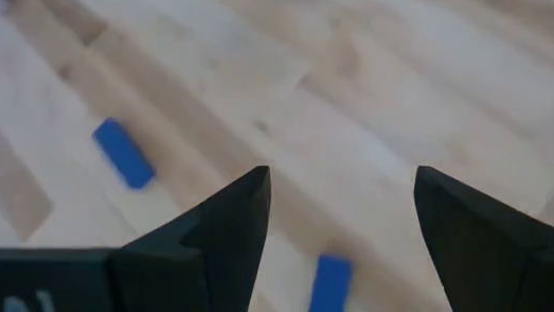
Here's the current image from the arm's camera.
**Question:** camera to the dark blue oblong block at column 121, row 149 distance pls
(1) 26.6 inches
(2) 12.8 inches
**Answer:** (2)

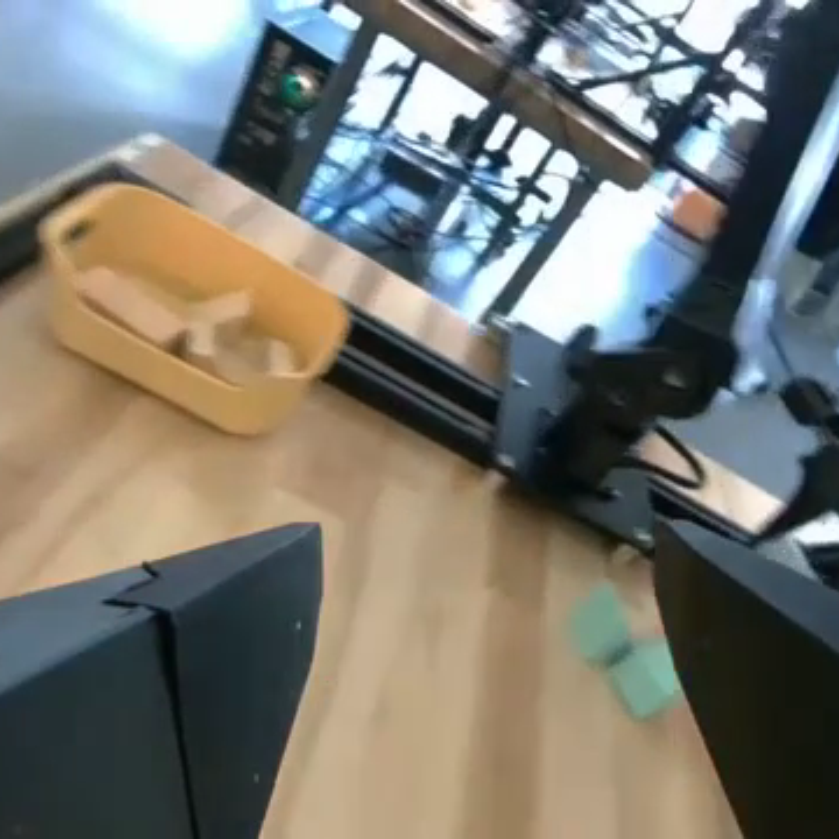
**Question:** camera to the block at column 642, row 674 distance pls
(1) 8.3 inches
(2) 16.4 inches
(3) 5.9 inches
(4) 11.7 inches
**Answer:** (2)

